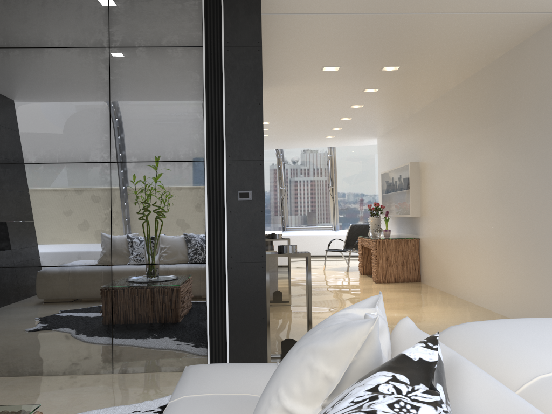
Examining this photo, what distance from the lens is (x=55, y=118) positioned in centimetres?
361

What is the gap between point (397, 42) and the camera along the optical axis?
4.84 metres

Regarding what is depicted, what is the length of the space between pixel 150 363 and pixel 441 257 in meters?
4.96

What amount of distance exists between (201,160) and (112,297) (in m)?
1.24

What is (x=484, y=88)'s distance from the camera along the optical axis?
5.73 metres

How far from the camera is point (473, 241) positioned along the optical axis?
20.0ft

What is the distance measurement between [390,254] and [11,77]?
6222 mm

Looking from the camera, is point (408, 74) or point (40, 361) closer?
point (40, 361)

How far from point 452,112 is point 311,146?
18.4 ft

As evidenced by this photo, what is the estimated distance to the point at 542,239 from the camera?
4.60m

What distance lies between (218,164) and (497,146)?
3467 millimetres

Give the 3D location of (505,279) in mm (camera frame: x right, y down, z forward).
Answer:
(2550, 806, 5314)

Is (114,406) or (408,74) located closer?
(114,406)

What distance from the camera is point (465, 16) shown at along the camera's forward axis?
4248 mm

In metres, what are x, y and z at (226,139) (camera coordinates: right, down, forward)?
(-0.38, -0.52, 3.65)

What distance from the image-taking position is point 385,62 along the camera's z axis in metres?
5.49

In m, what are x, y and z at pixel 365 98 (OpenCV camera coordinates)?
(1.34, -1.62, 7.14)

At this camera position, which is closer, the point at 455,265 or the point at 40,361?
the point at 40,361

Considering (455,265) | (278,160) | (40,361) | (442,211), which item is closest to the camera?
(40,361)

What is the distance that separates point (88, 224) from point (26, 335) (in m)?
0.94

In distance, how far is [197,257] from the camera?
3.62 metres

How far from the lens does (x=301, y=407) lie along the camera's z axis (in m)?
1.00

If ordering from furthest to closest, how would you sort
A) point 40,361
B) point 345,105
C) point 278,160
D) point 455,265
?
1. point 278,160
2. point 345,105
3. point 455,265
4. point 40,361
